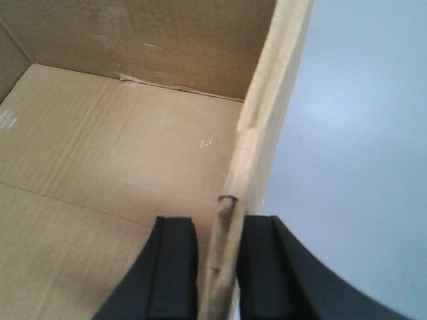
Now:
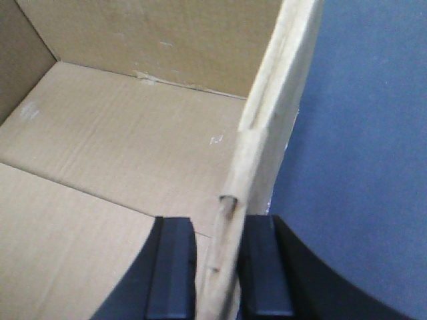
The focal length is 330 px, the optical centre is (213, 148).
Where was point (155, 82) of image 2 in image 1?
[138, 84]
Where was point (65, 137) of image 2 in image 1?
[46, 144]
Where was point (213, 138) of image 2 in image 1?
[203, 141]
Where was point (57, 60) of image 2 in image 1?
[31, 62]
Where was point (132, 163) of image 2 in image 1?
[120, 168]
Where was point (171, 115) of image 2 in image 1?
[158, 117]
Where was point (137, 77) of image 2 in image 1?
[120, 79]
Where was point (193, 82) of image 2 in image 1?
[179, 82]
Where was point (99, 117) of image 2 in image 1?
[82, 121]
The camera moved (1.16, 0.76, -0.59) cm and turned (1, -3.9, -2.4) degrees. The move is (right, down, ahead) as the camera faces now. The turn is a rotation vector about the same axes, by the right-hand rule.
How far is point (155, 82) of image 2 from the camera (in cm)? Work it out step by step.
In image 1: (138, 84)
Lens distortion: small
With the camera's turn undone = (138, 84) rotated by (-1, 3.9, 2.4) degrees = (164, 88)
Disparity in x = 164 - 155 = 9 px, too small to triangulate
Estimated depth ≈ 37.3 cm
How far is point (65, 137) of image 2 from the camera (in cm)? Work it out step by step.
In image 1: (46, 144)
Lens distortion: small
With the camera's turn undone = (46, 144) rotated by (-1, 3.9, 2.4) degrees = (74, 143)
Disparity in x = 74 - 65 = 9 px, too small to triangulate
Estimated depth ≈ 35.2 cm
